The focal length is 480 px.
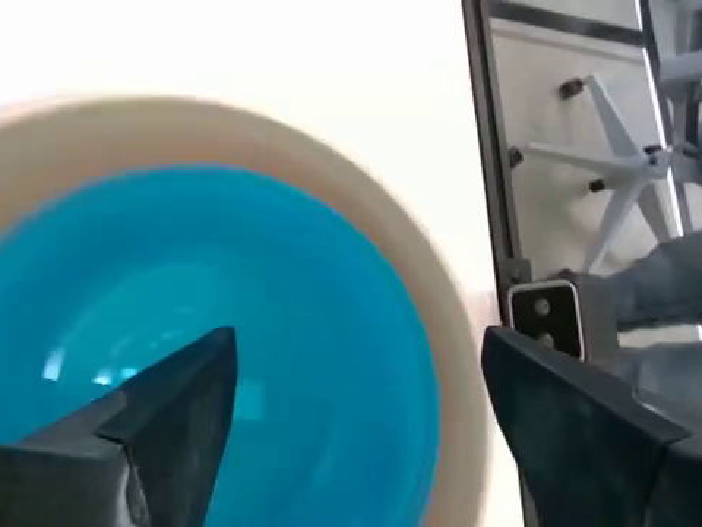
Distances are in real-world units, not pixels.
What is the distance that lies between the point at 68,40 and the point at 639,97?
166.9cm

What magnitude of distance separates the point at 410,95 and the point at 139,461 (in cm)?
29.9

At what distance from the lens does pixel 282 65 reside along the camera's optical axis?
0.921ft

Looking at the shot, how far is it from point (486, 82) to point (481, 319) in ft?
0.549

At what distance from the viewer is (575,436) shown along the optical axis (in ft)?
0.250

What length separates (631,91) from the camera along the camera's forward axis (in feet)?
4.856

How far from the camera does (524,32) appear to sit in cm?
132.4

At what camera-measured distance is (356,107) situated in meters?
0.298

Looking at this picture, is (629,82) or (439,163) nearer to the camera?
(439,163)

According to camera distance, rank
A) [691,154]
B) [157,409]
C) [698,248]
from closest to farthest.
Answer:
[157,409] < [698,248] < [691,154]

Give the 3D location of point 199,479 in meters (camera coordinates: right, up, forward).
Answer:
(-0.026, -0.038, 0.080)

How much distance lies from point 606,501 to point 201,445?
0.064m

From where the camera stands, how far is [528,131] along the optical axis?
1.239 meters

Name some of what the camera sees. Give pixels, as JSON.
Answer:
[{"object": "cyan bowl", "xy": [138, 278]}]

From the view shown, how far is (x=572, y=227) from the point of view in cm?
125.5

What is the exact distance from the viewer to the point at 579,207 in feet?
4.214

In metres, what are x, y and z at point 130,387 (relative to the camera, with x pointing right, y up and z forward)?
(-0.035, -0.020, 0.073)

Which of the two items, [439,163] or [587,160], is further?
[587,160]
